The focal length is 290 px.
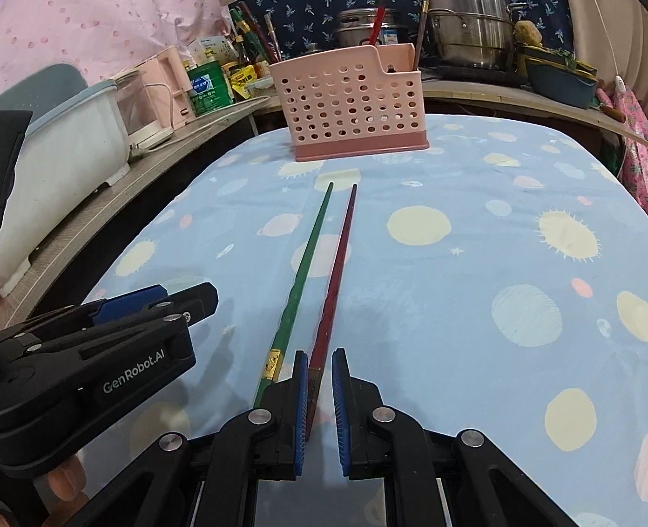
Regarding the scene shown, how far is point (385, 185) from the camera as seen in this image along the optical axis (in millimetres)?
283

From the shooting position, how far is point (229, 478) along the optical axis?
4.9 centimetres

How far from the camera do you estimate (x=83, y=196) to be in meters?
0.35

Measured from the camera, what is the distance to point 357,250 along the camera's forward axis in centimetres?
21.8

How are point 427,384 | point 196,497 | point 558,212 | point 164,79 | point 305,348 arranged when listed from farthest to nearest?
point 164,79 → point 558,212 → point 305,348 → point 427,384 → point 196,497

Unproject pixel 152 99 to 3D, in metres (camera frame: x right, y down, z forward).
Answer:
(-0.432, -0.435, 0.557)

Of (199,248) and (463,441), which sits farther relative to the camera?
(199,248)

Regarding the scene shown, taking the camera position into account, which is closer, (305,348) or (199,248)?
(305,348)

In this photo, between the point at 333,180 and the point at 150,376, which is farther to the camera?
the point at 333,180

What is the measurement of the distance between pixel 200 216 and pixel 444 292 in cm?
28.7

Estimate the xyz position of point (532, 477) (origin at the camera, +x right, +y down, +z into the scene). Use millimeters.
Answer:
(97, 94, 77)

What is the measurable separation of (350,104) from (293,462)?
1.196 feet

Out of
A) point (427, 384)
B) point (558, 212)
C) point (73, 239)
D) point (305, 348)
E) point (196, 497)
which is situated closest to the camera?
point (196, 497)

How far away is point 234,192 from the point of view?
13.96 inches

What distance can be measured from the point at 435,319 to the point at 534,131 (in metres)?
0.47

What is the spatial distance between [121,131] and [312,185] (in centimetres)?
38.0

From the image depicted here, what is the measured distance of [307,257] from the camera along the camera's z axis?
0.733 feet

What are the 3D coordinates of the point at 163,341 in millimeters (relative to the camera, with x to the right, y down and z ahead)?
(-52, 24, 80)

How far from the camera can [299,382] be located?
0.10 metres

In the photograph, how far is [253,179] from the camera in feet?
1.22

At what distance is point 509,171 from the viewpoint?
0.875 ft

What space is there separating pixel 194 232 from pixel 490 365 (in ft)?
1.01

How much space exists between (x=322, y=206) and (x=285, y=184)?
85 millimetres
